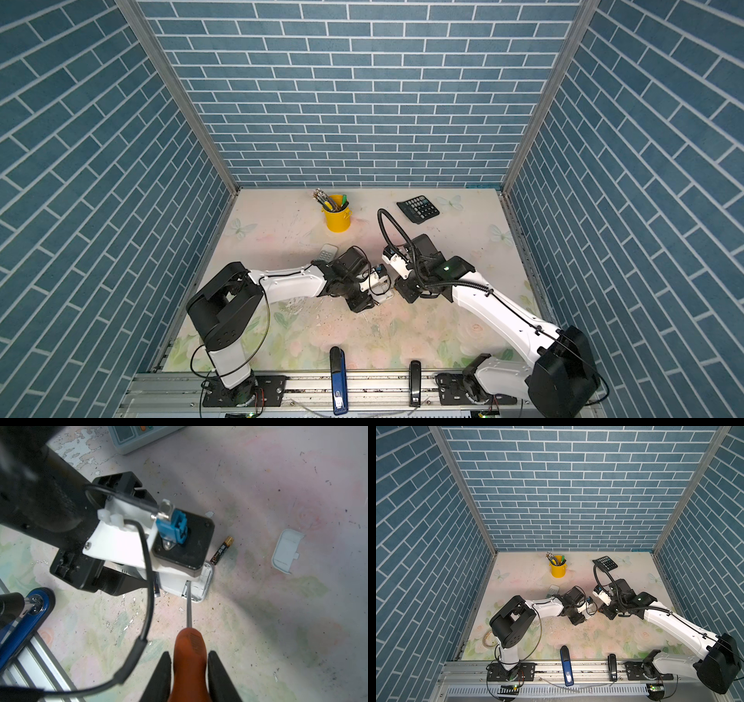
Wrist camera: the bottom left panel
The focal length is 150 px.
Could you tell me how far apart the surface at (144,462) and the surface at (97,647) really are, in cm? 28cm
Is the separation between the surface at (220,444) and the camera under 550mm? yep
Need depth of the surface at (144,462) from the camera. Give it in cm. 26cm
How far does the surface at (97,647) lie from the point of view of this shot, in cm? 23cm
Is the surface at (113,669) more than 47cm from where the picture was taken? nope
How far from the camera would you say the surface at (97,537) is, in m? 0.12m
